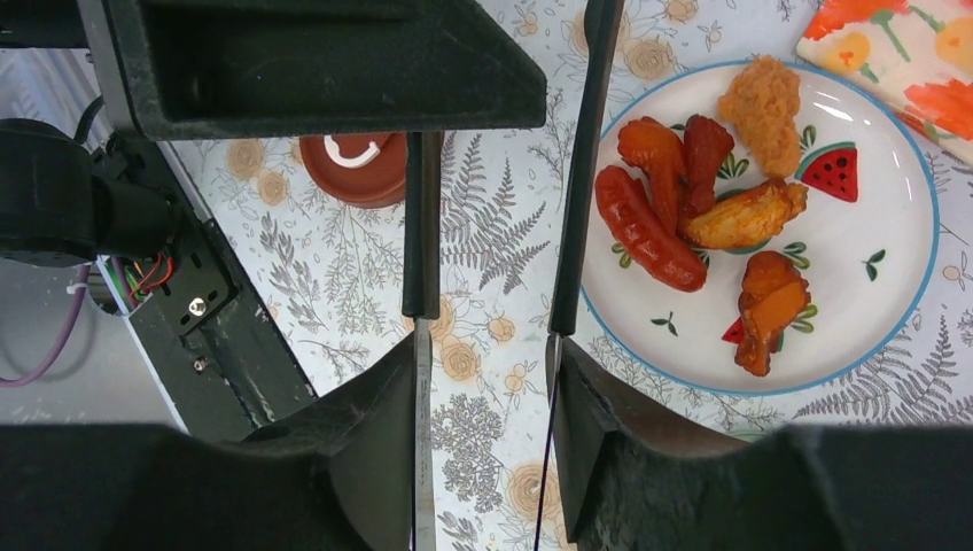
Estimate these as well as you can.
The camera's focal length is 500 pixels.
Describe the orange-red food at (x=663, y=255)'s position with the gripper's fingertips as the reference point: three values x, y, z in centimetres, camera axes x right, y down, z forward.
Answer: (10.4, -3.4, 14.9)
